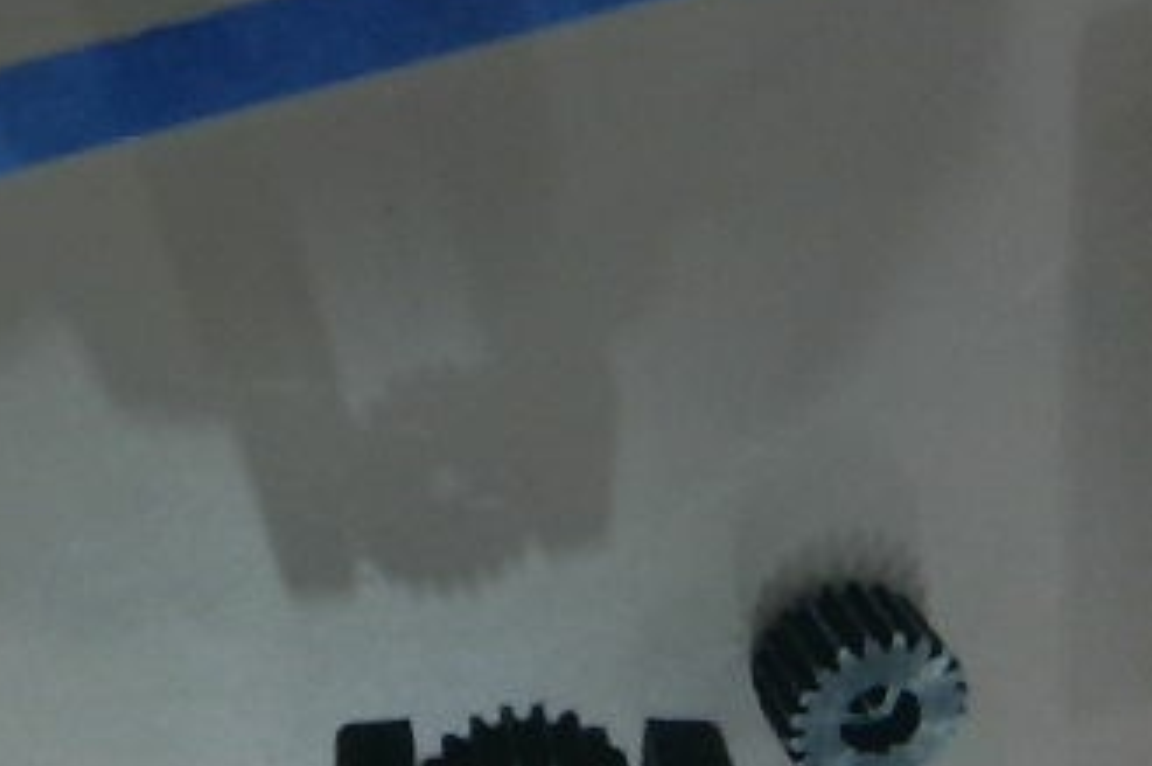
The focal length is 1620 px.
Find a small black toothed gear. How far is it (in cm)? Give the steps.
Pixel: (863, 690)
Edge pixels: (779, 740), (936, 635)
Span in pixels = √((936 − 779)² + (740 − 635)²) = 189 px
Physical span ≈ 2.1 cm
Depth = focal length × physical span / span in pixels = 1620 × 2.1 / 189 = 18.0 cm
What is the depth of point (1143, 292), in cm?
17.9
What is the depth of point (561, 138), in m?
0.16
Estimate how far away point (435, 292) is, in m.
0.17
